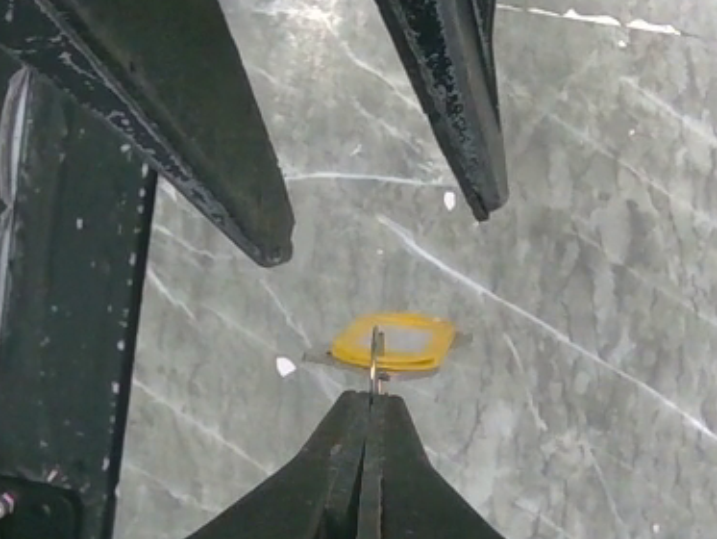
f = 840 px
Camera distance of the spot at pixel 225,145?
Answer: 144mm
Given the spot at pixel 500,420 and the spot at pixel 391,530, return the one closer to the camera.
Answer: the spot at pixel 391,530
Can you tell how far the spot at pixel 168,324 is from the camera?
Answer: 395mm
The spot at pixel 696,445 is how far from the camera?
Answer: 355mm
